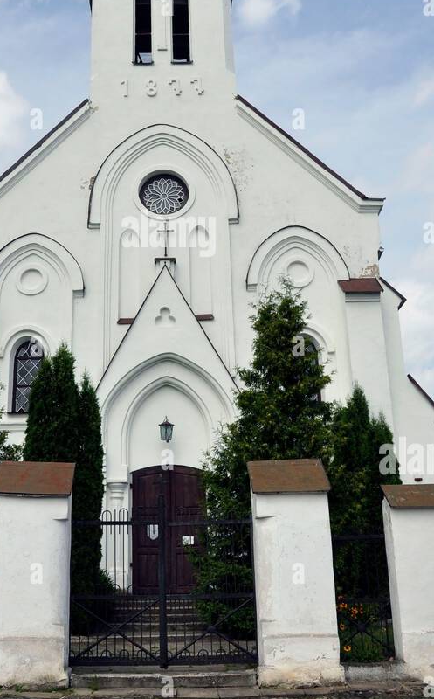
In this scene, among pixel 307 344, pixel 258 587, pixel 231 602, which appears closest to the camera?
pixel 258 587

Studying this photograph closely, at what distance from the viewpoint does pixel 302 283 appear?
62.9 ft

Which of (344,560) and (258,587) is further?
(344,560)

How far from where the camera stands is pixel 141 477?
1810cm

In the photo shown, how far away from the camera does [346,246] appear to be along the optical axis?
1920 centimetres

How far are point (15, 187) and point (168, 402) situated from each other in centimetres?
612

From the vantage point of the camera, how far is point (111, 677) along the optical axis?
9999 millimetres

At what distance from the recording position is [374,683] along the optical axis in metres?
9.96

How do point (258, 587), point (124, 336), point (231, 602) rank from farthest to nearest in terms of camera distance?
point (124, 336) > point (231, 602) > point (258, 587)

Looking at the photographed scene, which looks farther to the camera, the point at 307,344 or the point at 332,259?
the point at 332,259

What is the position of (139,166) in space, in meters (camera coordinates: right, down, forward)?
(-1.83, -4.31, 19.81)

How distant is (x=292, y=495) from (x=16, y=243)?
430 inches

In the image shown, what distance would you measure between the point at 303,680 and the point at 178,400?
9016 millimetres

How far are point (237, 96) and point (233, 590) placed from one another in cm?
1257

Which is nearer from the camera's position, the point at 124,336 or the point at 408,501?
the point at 408,501

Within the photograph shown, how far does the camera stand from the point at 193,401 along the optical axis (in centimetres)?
1829

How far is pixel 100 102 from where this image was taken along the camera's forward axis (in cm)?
2022

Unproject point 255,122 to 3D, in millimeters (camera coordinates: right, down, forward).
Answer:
(920, -5380, 20032)

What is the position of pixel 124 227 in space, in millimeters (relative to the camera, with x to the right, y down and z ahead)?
(-2118, -2788, 19367)

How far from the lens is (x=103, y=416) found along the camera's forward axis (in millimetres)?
17757

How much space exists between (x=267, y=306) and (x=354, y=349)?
4.72 m

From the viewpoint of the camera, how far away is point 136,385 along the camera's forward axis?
1805cm

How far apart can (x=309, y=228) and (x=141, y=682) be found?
38.6 feet
